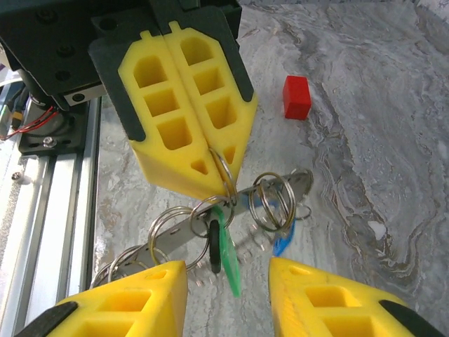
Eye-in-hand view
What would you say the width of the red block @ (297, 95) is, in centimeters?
4 cm
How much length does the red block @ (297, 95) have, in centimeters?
6 cm
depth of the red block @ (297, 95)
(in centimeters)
37 cm
